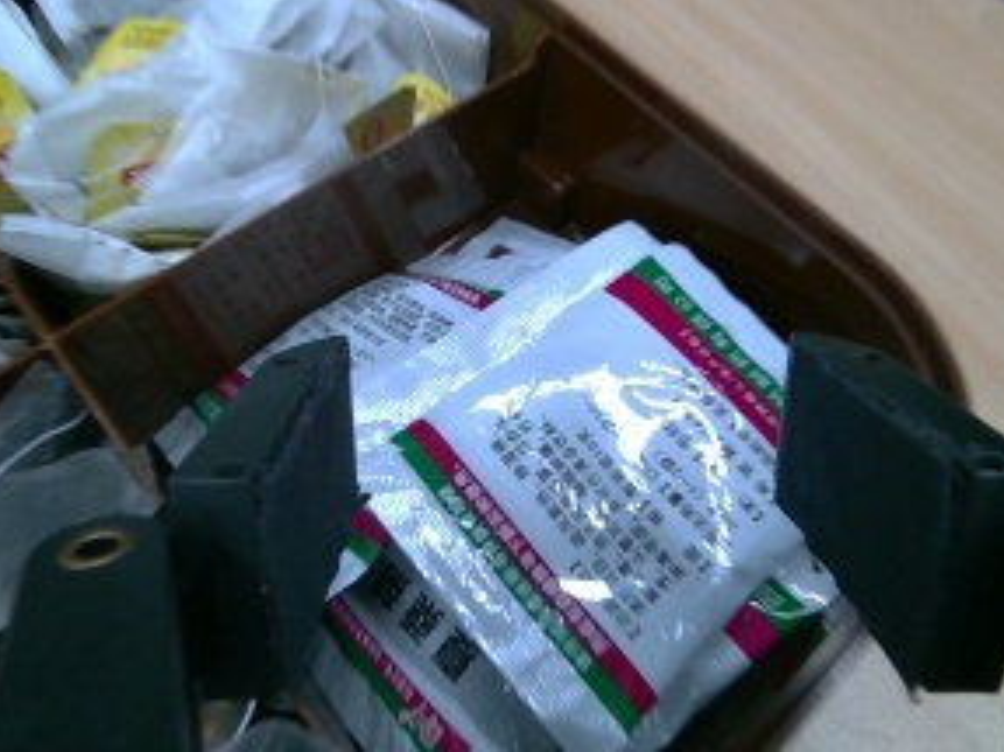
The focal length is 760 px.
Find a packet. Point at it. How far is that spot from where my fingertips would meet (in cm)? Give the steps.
Where the fingertips would meet: at (561, 390), depth: about 11.2 cm
Packet: at (568, 431), depth: about 13.2 cm
Forward = object depth - fingertip depth = 13.2 - 11.2 = 2.0 cm
Right of the fingertips: about 0.3 cm
Down from the fingertips: about 0.9 cm
Distance = sqrt(forward^2 + right^2 + down^2) = sqrt(2.0^2 + 0.3^2 + 0.9^2) = 2.2 cm
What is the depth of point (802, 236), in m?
0.153
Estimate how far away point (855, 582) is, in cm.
8.2
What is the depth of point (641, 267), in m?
0.151
